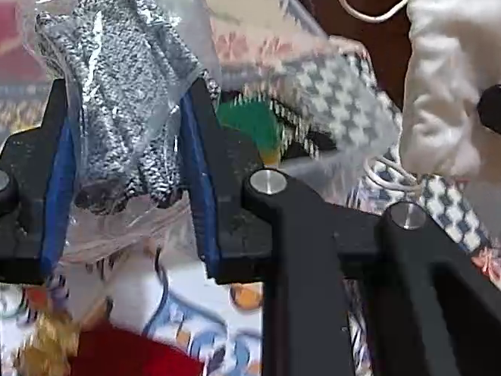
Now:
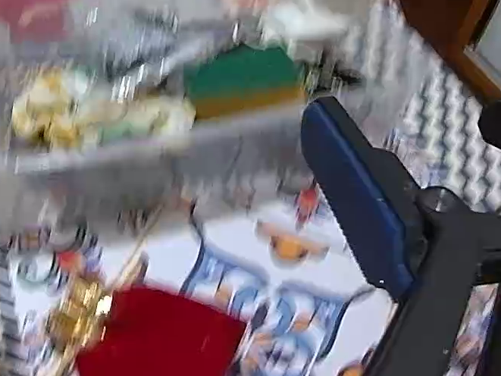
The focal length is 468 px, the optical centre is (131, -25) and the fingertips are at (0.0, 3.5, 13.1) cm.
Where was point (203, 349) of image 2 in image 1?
out of view
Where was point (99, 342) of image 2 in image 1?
out of view
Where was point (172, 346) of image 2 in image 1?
out of view
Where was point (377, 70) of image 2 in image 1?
[346, 127]
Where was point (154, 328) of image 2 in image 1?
[116, 365]
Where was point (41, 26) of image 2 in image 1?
[19, 63]
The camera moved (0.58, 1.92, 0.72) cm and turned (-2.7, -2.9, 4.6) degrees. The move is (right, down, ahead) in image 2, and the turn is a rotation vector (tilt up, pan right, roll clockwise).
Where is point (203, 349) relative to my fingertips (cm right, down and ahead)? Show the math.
Match in image 1: out of view, so can't triangulate
Depth ~ 15.9 cm
Right of the camera ~ 3.2 cm
Down from the camera ~ 16.9 cm
From the fingertips = (right, down, depth) - fingertips = (3.2, 16.9, 15.9) - (0.0, 3.5, 13.1) = (3.2, 13.4, 2.8) cm
Between the fingers? no
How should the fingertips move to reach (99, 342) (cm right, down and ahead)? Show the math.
Match in image 1: out of view, so can't triangulate
Depth ~ 15.2 cm
Right of the camera ~ -1.4 cm
Down from the camera ~ 15.5 cm
From the fingertips = (right, down, depth) - fingertips = (-1.4, 15.5, 15.2) - (0.0, 3.5, 13.1) = (-1.4, 12.0, 2.1) cm
Between the fingers? no
